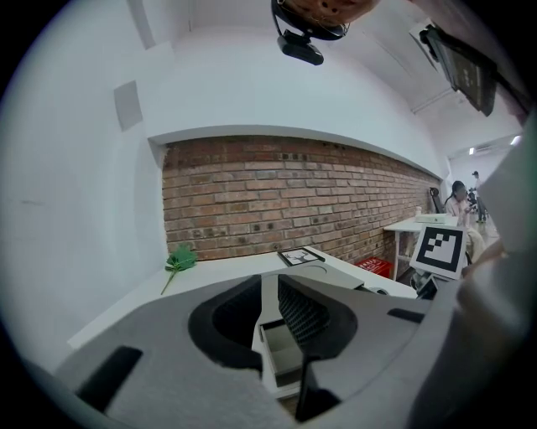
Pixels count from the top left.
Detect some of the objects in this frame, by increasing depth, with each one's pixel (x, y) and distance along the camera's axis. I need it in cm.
- green leaf: [185, 259]; 49.2 cm
- red plastic crate: [373, 265]; 70.1 cm

